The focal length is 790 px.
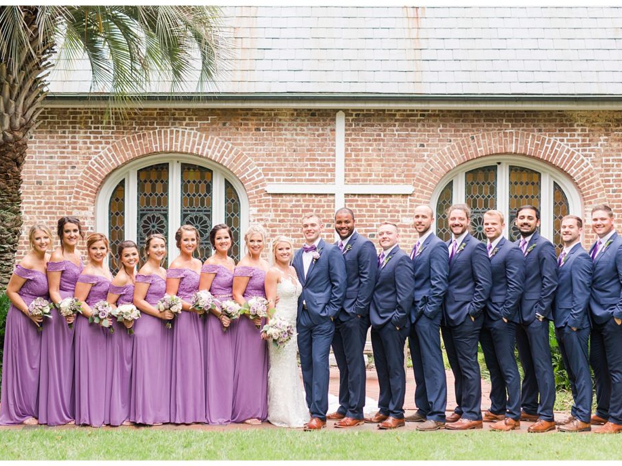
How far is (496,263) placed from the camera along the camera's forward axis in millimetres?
7176

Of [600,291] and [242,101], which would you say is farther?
[242,101]

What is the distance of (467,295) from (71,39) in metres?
5.55

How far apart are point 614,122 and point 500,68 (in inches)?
78.7

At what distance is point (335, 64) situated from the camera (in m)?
12.6

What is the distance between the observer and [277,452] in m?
6.28

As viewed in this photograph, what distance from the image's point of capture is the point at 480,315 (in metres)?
7.19

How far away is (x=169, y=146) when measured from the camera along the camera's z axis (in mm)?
12372

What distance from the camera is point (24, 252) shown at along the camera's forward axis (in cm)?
1239

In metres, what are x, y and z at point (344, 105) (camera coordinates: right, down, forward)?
(0.51, -1.98, 12.21)

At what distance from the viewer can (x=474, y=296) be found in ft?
23.3

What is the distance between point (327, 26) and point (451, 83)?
7.89 ft

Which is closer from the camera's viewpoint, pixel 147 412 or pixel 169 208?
pixel 147 412

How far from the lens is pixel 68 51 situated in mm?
9300

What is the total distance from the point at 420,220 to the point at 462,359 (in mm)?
1339

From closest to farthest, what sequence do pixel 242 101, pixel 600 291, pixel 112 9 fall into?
pixel 600 291, pixel 112 9, pixel 242 101

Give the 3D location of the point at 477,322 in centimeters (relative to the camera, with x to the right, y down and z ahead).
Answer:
(152, 82, 721)

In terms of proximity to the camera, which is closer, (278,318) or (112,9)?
(278,318)

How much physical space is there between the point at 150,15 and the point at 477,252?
489 cm

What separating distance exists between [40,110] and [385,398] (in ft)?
18.3

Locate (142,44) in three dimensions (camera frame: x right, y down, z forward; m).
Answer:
(-2.14, -2.41, 10.07)

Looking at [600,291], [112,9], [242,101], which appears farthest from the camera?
[242,101]

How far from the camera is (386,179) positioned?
12451 mm
